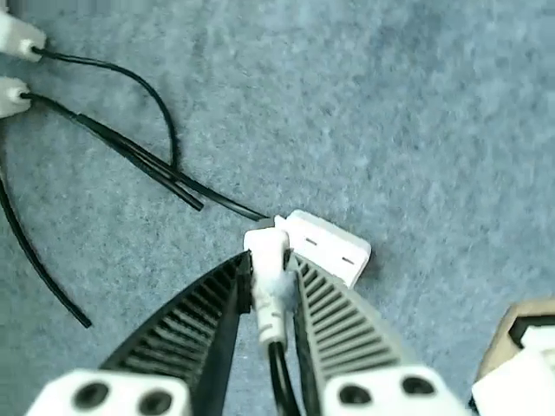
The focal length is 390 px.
Checking the white outlet socket near [329, 247] against point [343, 368], the farther from the camera turns out to be the white outlet socket near [329, 247].
As far as I can tell, point [505, 277] is 0.206 m from the camera.
The range from the camera to point [235, 135] is 0.226 m.
